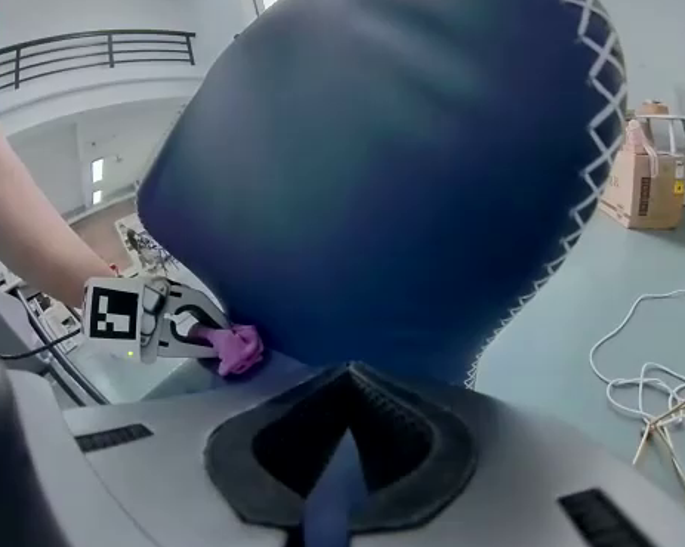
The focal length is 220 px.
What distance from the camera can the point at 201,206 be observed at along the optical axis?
231 millimetres

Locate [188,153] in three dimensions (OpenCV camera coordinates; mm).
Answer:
(-185, -140, 216)

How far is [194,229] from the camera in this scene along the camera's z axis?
249 mm

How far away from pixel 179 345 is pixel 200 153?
23.6 centimetres

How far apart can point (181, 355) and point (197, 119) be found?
29.0 cm

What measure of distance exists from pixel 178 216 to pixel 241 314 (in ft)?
0.506

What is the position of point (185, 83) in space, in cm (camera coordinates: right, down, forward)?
(-223.5, -259.1, 212.9)

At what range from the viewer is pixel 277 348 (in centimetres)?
28.2

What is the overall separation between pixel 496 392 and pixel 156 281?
2.585 ft

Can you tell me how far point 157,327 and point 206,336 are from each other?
0.070 m

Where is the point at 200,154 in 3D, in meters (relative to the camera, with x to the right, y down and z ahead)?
(-0.162, -0.131, 0.209)

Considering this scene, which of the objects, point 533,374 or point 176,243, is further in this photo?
point 533,374

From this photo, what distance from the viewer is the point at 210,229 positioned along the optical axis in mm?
239

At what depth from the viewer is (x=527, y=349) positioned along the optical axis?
0.567 m

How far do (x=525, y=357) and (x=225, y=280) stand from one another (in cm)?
80.0

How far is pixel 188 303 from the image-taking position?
0.874ft

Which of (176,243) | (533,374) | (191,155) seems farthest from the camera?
(533,374)

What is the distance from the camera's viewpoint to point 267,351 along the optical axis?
0.952 feet

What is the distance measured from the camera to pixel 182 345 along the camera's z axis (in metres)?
0.252

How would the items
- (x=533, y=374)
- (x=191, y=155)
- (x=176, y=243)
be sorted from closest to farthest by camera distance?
(x=191, y=155), (x=176, y=243), (x=533, y=374)

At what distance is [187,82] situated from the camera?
2136 millimetres

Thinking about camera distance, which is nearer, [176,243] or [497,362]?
[176,243]
